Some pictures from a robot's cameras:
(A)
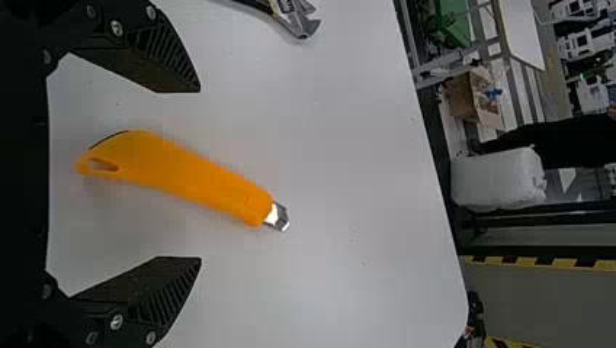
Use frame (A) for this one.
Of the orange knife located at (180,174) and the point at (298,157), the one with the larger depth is the point at (298,157).
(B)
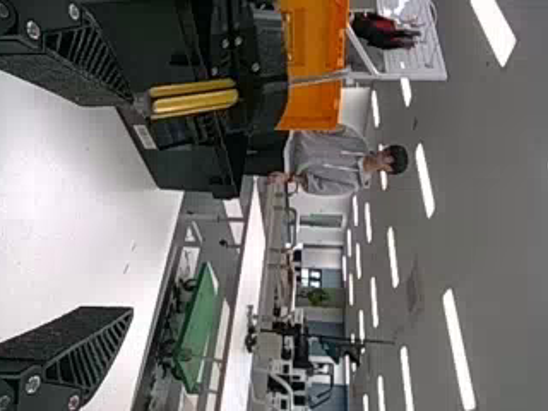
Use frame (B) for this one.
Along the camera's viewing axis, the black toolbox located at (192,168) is 594 millimetres out.
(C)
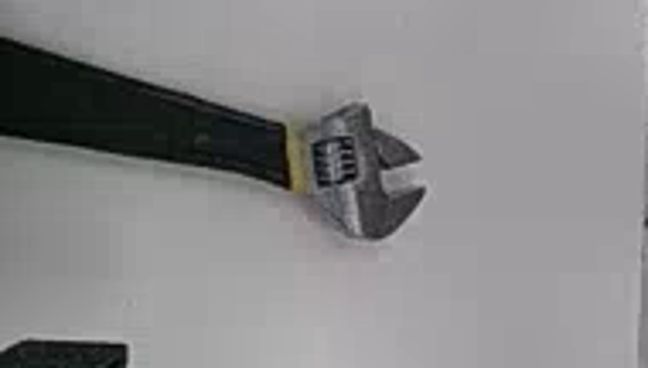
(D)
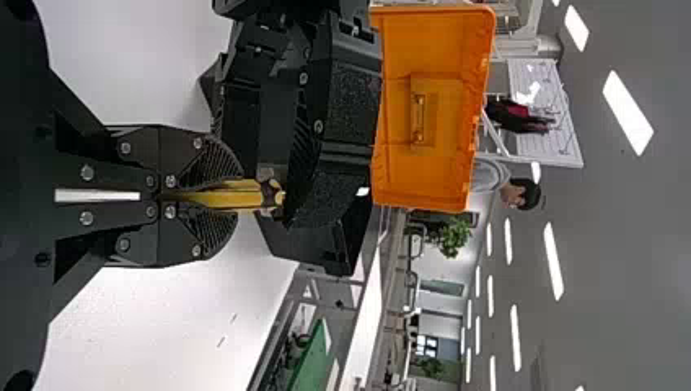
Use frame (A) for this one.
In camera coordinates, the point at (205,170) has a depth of 210 millimetres.
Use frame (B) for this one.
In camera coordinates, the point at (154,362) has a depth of 2522 millimetres.
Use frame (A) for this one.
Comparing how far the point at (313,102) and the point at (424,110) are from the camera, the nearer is the point at (313,102).
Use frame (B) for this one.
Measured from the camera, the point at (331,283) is 11601 millimetres away.
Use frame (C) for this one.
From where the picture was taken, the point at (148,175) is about 232 millimetres away.
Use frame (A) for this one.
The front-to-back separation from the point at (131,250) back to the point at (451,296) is 270 millimetres.
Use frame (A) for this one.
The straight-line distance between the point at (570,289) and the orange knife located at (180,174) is 2386 millimetres.
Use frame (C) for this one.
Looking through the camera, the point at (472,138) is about 322 millimetres away.
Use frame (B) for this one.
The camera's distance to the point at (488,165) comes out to 3735 millimetres.
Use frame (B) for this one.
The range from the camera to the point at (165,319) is 2683 millimetres.
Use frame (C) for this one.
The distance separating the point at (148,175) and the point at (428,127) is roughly 123 millimetres.
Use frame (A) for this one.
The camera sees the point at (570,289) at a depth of 1837 millimetres.
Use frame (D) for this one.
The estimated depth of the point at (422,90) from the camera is 549 millimetres.
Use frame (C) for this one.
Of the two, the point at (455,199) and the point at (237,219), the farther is the point at (455,199).
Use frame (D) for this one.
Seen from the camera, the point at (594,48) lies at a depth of 4544 millimetres.
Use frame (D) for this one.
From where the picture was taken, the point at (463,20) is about 461 millimetres away.
